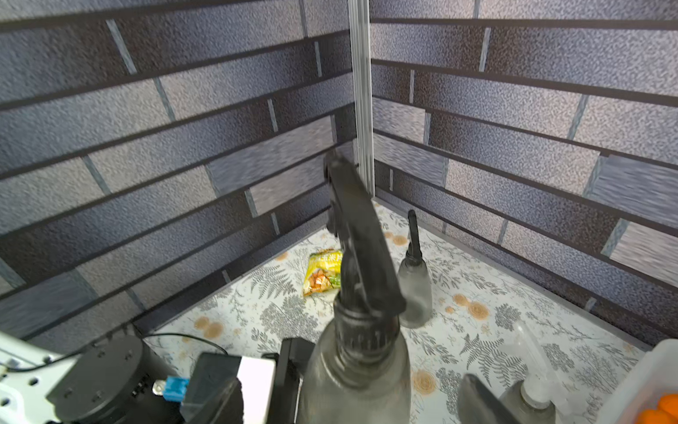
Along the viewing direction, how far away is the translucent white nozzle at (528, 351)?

Relative to the camera, the translucent white nozzle at (528, 351) sits at a depth of 331 millimetres.

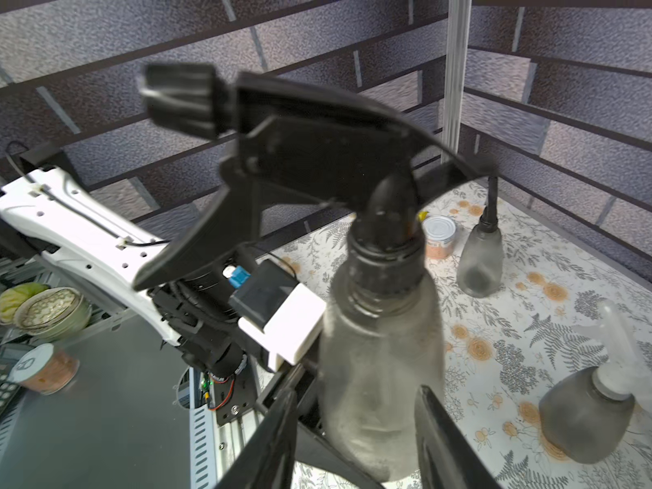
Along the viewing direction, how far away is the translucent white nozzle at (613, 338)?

Relative to the camera, the translucent white nozzle at (613, 338) sits at a depth of 245 millimetres.

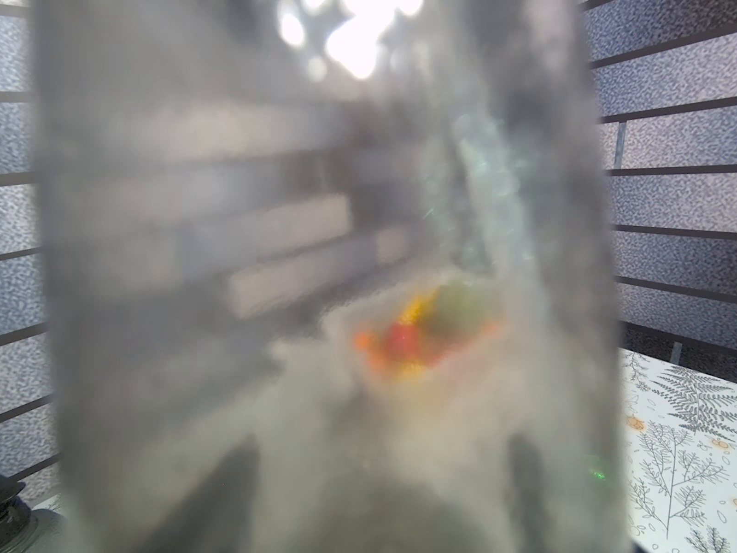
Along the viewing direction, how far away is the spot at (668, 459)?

Relative to the camera, the spot at (668, 459) sits at a depth of 351 millimetres.

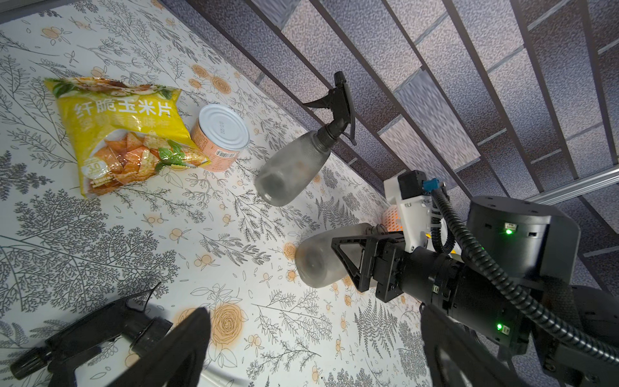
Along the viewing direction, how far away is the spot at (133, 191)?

Relative to the camera, the spot at (133, 191) sits at a depth of 255 millimetres.

